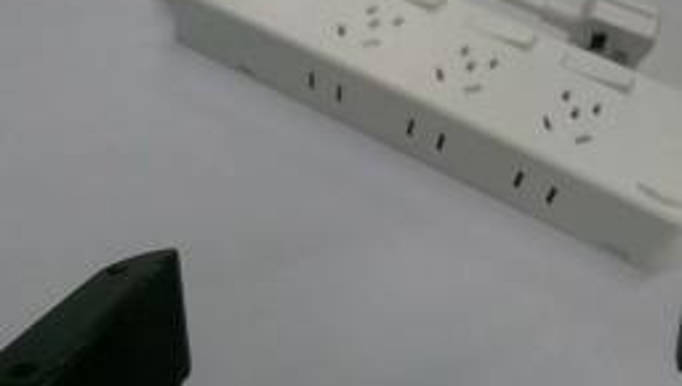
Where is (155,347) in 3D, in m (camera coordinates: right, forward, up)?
(-0.027, 0.085, -0.023)

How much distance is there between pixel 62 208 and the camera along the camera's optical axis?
0.607ft

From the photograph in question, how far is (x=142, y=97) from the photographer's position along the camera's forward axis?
229mm

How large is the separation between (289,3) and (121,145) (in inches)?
3.54

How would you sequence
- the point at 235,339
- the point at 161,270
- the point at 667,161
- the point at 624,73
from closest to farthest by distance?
the point at 161,270 → the point at 235,339 → the point at 667,161 → the point at 624,73

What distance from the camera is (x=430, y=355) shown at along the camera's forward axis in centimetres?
16.0

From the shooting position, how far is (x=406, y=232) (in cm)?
19.4

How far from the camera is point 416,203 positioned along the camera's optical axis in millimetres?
205

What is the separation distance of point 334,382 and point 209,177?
3.43 inches

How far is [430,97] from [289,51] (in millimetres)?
58

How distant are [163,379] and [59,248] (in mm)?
103

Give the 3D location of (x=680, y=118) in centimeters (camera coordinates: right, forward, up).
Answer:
(13.3, 22.1, 2.9)

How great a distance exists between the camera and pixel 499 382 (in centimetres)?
15.6

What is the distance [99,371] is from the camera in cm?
7.2

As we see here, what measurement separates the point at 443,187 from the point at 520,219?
0.030 meters

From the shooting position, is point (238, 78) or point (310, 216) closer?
point (310, 216)

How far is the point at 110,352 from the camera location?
0.074 m

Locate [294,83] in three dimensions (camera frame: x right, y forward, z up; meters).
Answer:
(-0.018, 0.235, 0.043)

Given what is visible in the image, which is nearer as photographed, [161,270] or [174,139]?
[161,270]

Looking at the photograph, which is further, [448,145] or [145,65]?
[145,65]

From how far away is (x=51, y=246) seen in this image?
0.174 metres

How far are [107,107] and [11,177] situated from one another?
45 mm

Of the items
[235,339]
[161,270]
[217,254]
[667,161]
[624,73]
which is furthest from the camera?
[624,73]
